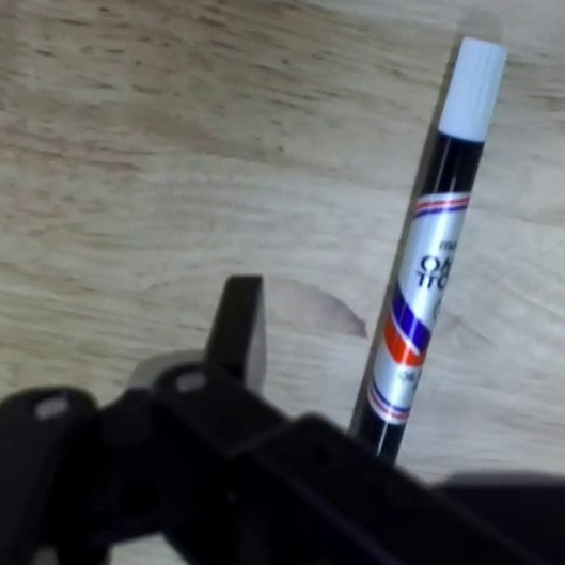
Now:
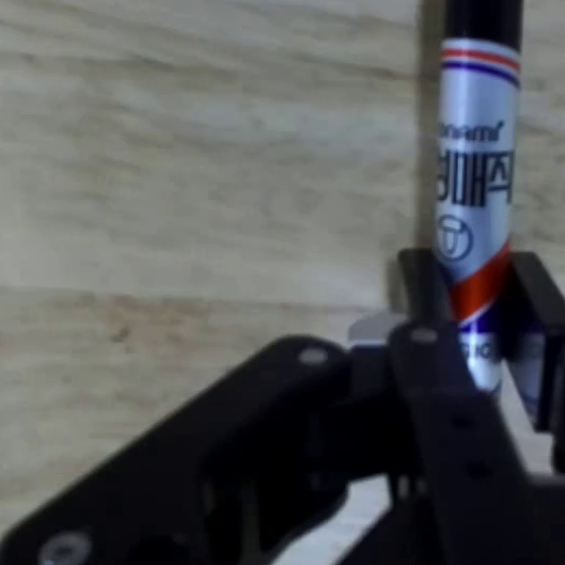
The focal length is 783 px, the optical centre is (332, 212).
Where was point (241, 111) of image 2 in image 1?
out of view
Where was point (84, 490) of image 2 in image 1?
on the gripper
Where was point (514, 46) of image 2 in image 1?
moved
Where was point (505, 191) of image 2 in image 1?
moved
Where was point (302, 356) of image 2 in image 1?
on the gripper
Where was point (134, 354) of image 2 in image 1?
out of view
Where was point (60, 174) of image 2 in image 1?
out of view
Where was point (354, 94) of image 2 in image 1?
out of view
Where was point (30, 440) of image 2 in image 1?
out of view
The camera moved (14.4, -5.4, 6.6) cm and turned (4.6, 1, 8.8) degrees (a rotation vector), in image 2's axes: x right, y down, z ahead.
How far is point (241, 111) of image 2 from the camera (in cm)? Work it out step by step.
In image 1: out of view, so can't triangulate
Depth by eye ≈ 17.0 cm
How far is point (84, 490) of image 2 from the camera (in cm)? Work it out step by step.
In image 1: it moves with the camera, so can't triangulate
Depth by eye ≈ 9.2 cm
